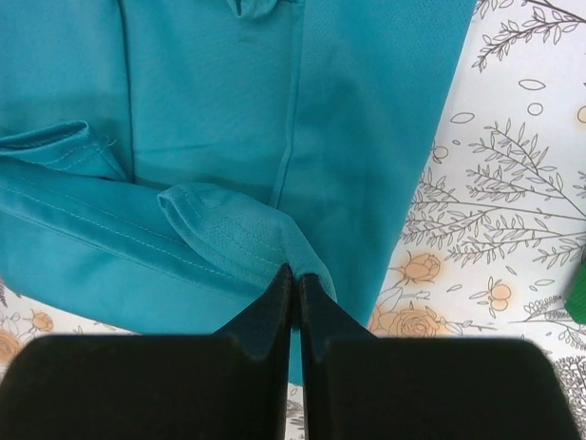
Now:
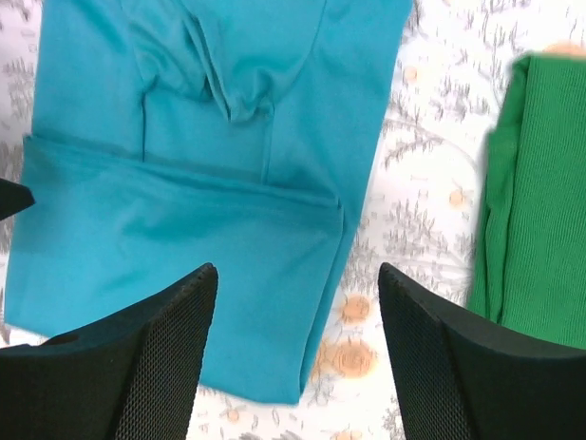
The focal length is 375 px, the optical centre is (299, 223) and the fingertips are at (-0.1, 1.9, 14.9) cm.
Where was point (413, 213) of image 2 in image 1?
[516, 140]
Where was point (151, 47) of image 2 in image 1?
out of view
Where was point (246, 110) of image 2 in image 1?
[264, 0]
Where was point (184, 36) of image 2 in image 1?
out of view
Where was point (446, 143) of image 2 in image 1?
[585, 28]
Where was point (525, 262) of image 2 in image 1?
out of view
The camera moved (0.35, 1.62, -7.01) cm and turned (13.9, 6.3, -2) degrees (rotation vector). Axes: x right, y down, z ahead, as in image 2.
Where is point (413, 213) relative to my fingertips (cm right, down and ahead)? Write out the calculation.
In image 1: (516, 140)
Lens distortion: small
With the camera's turn undone = (516, 140) rotated by (-13.9, -6.3, 2) degrees = (461, 241)
Disparity in x = 461 - 413 = 48 px
Pixels from centre = 461 - 299 = 162 px
Depth = (focal length * move right - pixels from centre * move ahead) / disparity = (375 * 0.35 - 162 * (-7.01)) / 48 = (131.25 - (-1135.62)) / 48 = 1266.87 / 48 = 26.4 cm
Right of the camera = (x - centre x) * depth / focal length = (413 - 299) * 26.4 / 375 = 8.0 cm
Down from the camera = (y - centre y) * depth / focal length = (213 - 223) * 26.4 / 375 = -0.7 cm
From the fingertips = (right, down, depth) - fingertips = (8.0, -0.7, 26.4) - (-0.1, 1.9, 14.9) = (8.1, -2.6, 11.5) cm
If I closed now, would that point be between the fingertips? no
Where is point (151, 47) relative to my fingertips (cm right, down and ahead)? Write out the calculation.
In image 1: out of view, so can't triangulate
Depth ~ 25.7 cm
Right of the camera ~ -10.3 cm
Down from the camera ~ -12.2 cm
From the fingertips = (right, down, depth) - fingertips = (-10.3, -12.2, 25.7) - (-0.1, 1.9, 14.9) = (-10.2, -14.1, 10.8) cm
If I closed now, would that point be between the fingertips? no
